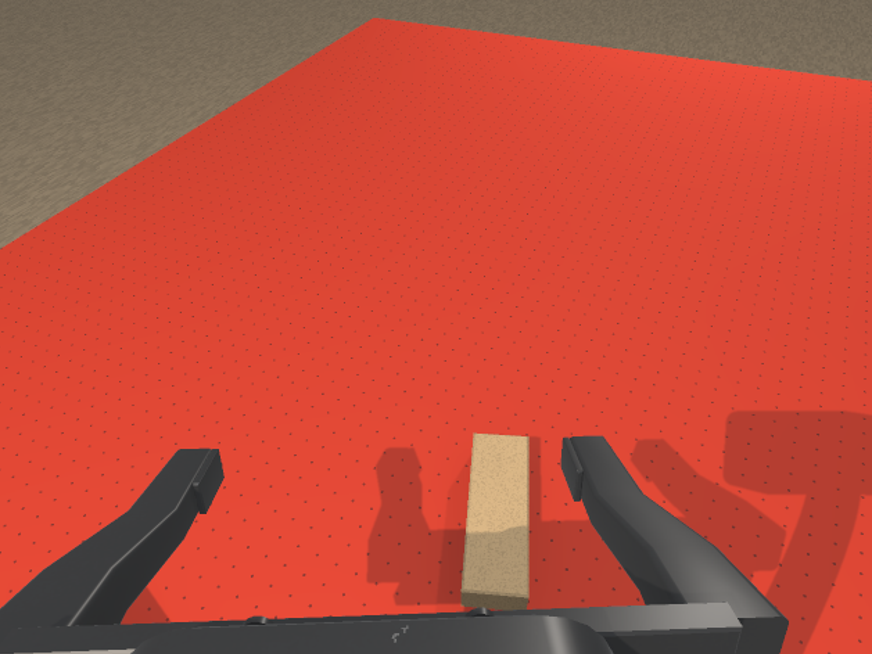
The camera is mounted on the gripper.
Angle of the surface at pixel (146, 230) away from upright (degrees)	90
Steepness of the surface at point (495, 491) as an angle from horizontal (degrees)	0
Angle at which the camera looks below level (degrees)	43
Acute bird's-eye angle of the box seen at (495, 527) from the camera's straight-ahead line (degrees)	8
